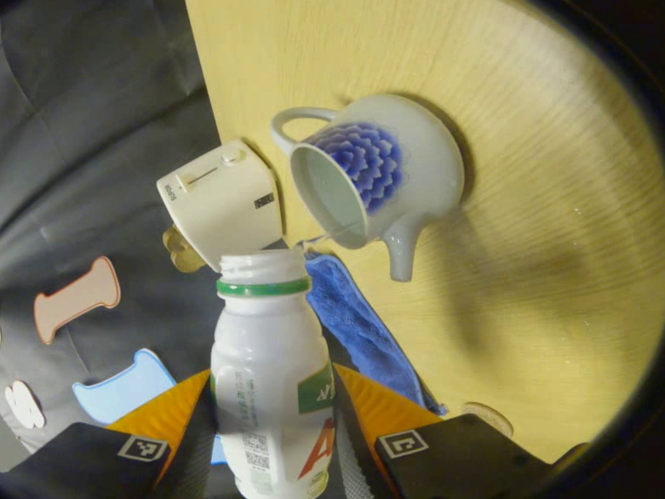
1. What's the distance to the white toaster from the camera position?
Its depth is about 0.330m.
